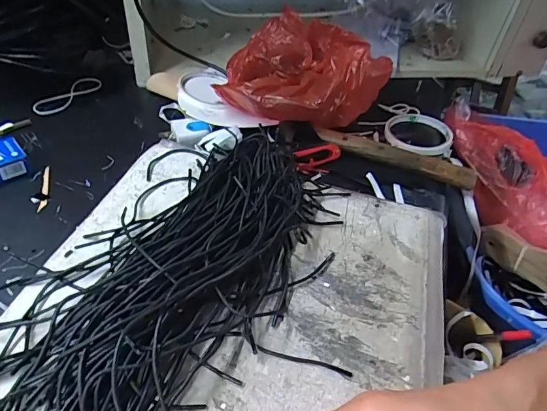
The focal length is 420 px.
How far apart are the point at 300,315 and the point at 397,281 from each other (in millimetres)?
90

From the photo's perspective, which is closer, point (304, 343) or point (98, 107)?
point (304, 343)

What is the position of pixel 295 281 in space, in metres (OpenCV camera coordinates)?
(0.018, 0.061, 0.339)

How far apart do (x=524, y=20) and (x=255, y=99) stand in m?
0.44

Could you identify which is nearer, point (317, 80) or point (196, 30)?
point (317, 80)

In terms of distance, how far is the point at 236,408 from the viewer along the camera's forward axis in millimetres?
270

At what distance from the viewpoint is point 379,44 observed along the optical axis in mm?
693

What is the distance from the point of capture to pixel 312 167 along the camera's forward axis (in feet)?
1.60

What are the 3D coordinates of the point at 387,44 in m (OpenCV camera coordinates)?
(0.188, -0.266, 0.702)

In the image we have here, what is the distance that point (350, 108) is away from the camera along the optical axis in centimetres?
49.1

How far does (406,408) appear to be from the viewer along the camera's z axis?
7.85 inches

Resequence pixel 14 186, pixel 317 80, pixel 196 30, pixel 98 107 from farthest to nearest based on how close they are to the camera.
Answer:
pixel 196 30 > pixel 98 107 > pixel 317 80 > pixel 14 186

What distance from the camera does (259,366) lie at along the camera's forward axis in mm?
291

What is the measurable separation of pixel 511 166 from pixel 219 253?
23.60 inches

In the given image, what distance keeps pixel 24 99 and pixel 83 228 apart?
27.5 cm

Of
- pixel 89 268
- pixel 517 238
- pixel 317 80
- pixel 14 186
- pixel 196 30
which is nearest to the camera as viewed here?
pixel 89 268

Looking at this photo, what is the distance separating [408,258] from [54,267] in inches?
11.58

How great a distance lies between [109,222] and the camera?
0.38 metres

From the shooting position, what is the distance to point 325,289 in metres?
0.34

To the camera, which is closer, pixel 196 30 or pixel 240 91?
pixel 240 91

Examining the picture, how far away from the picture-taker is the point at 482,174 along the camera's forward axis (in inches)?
26.30

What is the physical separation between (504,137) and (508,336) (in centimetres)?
40.2

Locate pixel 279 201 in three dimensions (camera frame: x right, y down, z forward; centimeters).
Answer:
(0.5, -0.3, 37.2)
